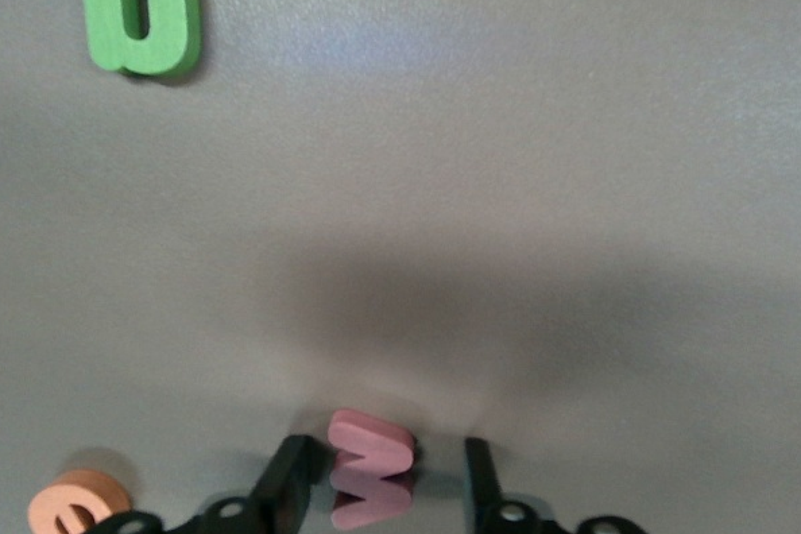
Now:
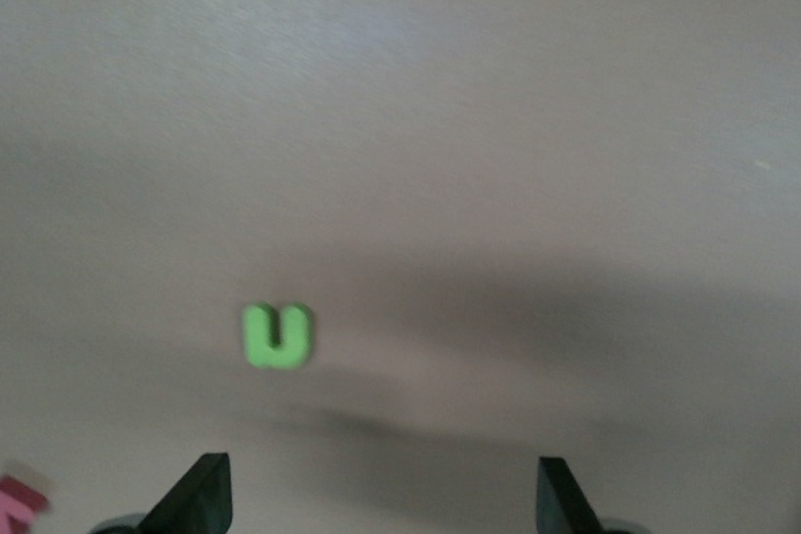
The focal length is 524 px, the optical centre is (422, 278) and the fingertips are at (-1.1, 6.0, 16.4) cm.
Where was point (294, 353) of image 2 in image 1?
[167, 43]
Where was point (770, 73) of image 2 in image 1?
out of view
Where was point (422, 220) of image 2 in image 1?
out of view
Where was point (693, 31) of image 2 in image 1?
out of view
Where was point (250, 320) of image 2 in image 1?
out of view
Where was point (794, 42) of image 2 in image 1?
out of view
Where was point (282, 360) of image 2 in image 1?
[149, 57]
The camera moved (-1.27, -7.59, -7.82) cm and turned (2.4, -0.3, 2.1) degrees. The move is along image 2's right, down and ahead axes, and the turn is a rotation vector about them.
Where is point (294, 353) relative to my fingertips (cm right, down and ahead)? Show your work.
Match in image 1: (167, 43)
Lens distortion: small
Without the rotation = (167, 43) rotated by (-2.4, 0.3, -2.1) degrees = (167, 79)
Shift in y = 79 − 353 = -274 px
Pixels from centre = 79 − 278 = -199 px
Depth = (focal length × move down − pixels from centre × move ahead) ÷ shift = (524 × (-7.59) − (-199) × (-7.82)) ÷ (-274) = (-3977.16 − 1556.18) ÷ (-274) = -5533.34 ÷ (-274) = 20.2 cm
Right of the camera = (x − centre x) × depth ÷ focal length = (294 − 422) × 20.2 ÷ 524 = -4.9 cm
Down from the camera = (y − centre y) × depth ÷ focal length = (353 − 278) × 20.2 ÷ 524 = 2.9 cm
Offset = (right, down, depth) − fingertips = (-4.9, 2.9, 20.2) − (-1.1, 6.0, 16.4) = (-3.8, -3.1, 3.8) cm
Between the fingers? no
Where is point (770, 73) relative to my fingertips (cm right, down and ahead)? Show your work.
Match in image 1: out of view, so can't triangulate
Depth by eye ≈ 18.7 cm
Right of the camera ≈ 12.6 cm
Down from the camera ≈ -7.4 cm
Offset = (right, down, depth) − fingertips = (12.6, -7.4, 18.7) − (-1.1, 6.0, 16.4) = (13.7, -13.4, 2.3) cm
Between the fingers? no
